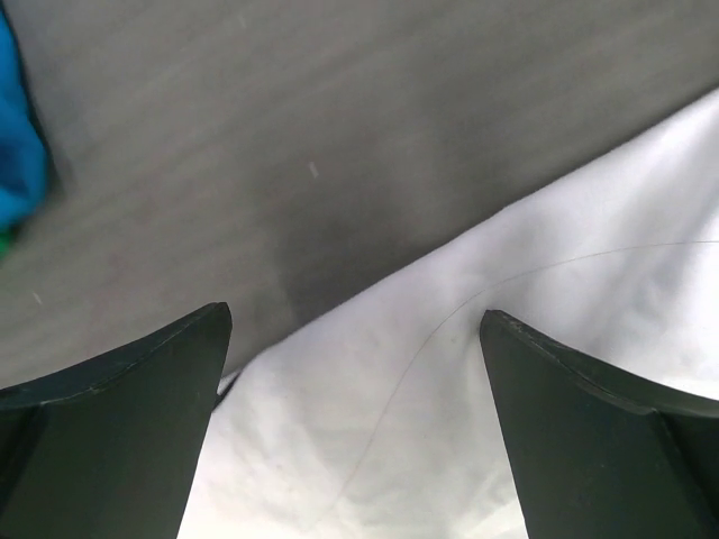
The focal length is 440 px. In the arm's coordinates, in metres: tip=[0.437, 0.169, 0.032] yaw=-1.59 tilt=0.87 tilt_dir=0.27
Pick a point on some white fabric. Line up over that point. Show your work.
White fabric: pixel (357, 431)
Spot straight below the gripper: (365, 315)
Gap right in the picture ≈ -0.003 m
Gap up in the picture ≈ -0.044 m
Picture right, in the arm's axes = (cos(yaw), sin(yaw)) = (cos(-1.59), sin(-1.59)) = (-0.019, -1.000)
Picture up, in the arm's axes = (-sin(yaw), cos(yaw)) = (1.000, -0.019)
Move = gap right × picture right + gap up × picture up = -0.003 × (-0.019, -1.000) + (-0.044) × (1.000, -0.019) = (-0.044, 0.004) m
Goal = tip + move = (0.437, 0.169) + (-0.044, 0.004) = (0.393, 0.173) m
Distance to move = √((-0.044)² + 0.004²) = 0.044 m
Already lined up (within 0.02 m)? 0.044 ≥ 0.02, so no
